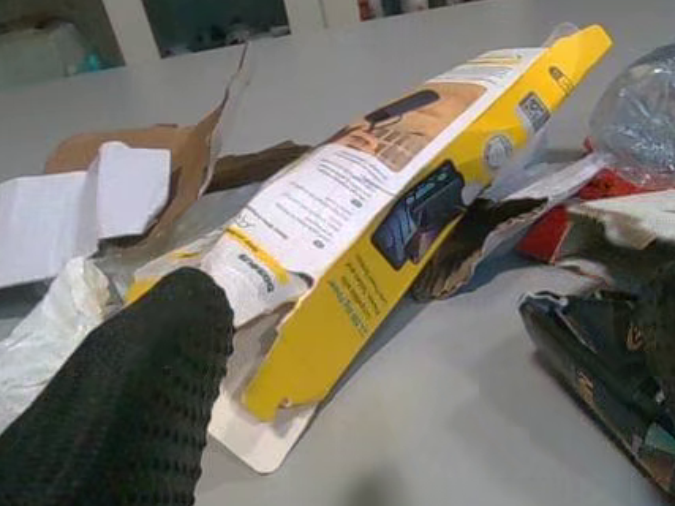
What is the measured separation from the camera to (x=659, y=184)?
252 millimetres

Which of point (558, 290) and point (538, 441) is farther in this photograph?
point (558, 290)

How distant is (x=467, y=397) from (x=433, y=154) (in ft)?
0.279

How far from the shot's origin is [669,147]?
9.86 inches

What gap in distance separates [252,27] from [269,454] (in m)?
1.077

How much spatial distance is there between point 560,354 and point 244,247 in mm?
104

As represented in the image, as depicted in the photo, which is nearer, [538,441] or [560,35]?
[538,441]

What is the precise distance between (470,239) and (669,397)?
15.9 cm

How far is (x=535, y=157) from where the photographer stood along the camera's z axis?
325 millimetres

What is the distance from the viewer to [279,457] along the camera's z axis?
0.199 metres

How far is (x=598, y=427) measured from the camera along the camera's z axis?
179mm

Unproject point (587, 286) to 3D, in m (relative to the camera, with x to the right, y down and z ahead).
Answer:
(0.093, 0.013, 0.235)

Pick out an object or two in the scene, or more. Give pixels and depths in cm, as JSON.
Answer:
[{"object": "dark snack wrapper", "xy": [607, 377], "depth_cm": 17.0}]

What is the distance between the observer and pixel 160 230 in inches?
10.97

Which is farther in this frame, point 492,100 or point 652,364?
point 492,100

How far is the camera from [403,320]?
24.8 cm

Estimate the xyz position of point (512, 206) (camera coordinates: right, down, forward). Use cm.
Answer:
(6.7, -1.8, 24.4)

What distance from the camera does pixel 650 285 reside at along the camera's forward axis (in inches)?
3.80
